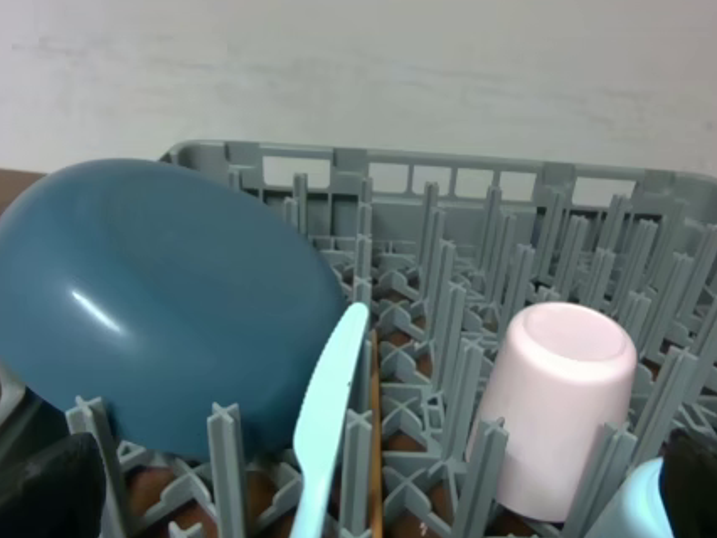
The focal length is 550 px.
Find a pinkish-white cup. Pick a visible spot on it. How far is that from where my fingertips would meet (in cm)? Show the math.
Where the fingertips would meet: at (382, 478), depth ≈ 9.5 cm
Pinkish-white cup: at (559, 390), depth ≈ 23.0 cm
Forward = object depth - fingertip depth = 23.0 - 9.5 = 13.5 cm
Right of the fingertips ≈ 7.4 cm
Down from the fingertips ≈ 1.3 cm
Total distance = sqrt(forward^2 + right^2 + down^2) = sqrt(13.5^2 + 7.4^2 + 1.3^2) = 15.4 cm
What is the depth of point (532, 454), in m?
0.247
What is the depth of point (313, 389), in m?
0.250
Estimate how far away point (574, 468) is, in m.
0.244
